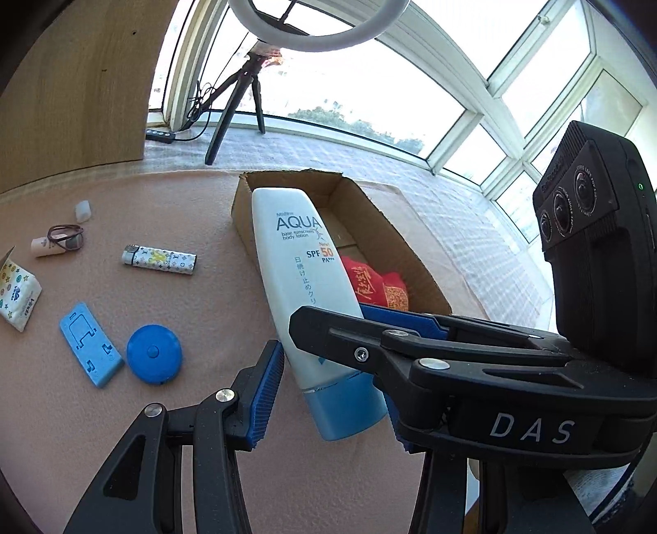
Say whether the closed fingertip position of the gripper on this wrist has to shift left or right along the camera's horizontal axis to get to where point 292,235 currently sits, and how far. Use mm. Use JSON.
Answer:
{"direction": "left", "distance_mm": 19}

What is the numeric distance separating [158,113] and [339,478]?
63.6 cm

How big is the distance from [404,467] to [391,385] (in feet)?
0.748

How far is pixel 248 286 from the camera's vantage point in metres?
0.253

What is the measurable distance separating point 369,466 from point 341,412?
150mm

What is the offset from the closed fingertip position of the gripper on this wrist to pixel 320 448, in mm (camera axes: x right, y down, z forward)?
(-8, 113, 57)

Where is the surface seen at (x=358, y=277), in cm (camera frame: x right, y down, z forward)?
(2.9, -0.3, 25.4)

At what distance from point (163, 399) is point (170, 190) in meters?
0.256

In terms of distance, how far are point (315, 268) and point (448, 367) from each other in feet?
0.291

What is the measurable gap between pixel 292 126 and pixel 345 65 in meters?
0.211

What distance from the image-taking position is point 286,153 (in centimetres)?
45.9

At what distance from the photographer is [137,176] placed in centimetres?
25.7

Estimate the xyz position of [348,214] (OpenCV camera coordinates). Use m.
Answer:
(0.028, -0.098, 0.364)

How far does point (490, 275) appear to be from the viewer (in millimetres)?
589

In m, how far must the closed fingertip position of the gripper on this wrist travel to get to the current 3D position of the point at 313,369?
0.024

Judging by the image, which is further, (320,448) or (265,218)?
(320,448)

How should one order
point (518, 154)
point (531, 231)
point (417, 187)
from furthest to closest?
point (531, 231), point (518, 154), point (417, 187)

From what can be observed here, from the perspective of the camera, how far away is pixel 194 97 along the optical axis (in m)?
0.319

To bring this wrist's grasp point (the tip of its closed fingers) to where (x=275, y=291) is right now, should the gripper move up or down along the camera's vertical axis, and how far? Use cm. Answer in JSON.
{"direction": "up", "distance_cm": 3.0}

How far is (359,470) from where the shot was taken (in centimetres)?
18.6

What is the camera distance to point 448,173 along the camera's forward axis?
1.009m

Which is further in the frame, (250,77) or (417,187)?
(417,187)

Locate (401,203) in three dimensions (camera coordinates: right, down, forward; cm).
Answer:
(16.5, -17.5, 54.4)

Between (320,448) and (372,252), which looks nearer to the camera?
(320,448)

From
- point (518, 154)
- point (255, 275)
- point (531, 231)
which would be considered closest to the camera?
point (255, 275)

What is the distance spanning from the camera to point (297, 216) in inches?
5.40

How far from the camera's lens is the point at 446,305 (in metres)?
0.285
